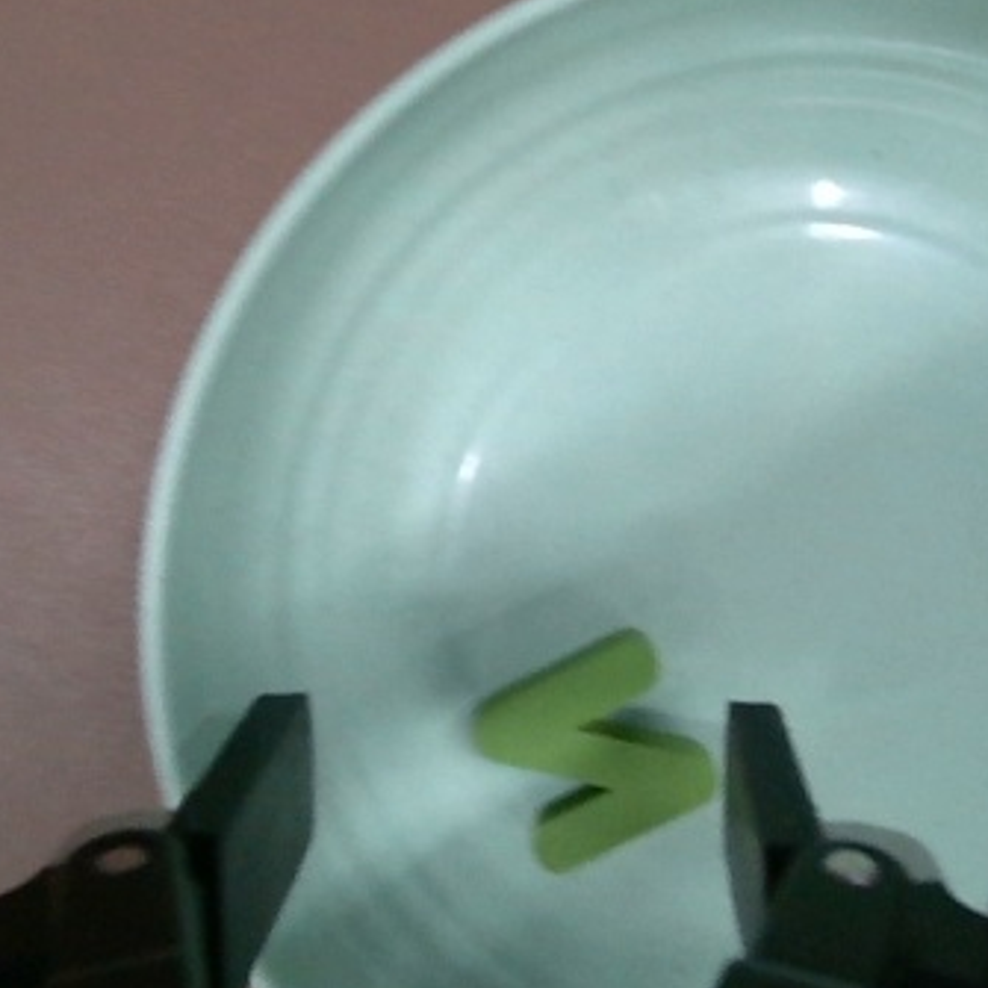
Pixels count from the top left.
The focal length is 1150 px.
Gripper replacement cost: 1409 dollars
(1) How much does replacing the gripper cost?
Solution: 1409 dollars
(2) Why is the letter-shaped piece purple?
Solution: It isn't purple; the letter-shaped piece is green.
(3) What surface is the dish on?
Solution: It is on a plain, brownish-pink surface.
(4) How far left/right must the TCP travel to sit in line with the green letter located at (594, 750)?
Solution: 1.1 cm to the right, roughly.
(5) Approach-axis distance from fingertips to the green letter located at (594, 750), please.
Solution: Roughly 1.5 cm.
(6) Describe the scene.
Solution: A green piece shaped like the letter N or Z lies in a round, pale green dish. The dish sits on a brownish-pink surface. Two dark gripper fingers reach in from the bottom of the view, one on either side of the piece.
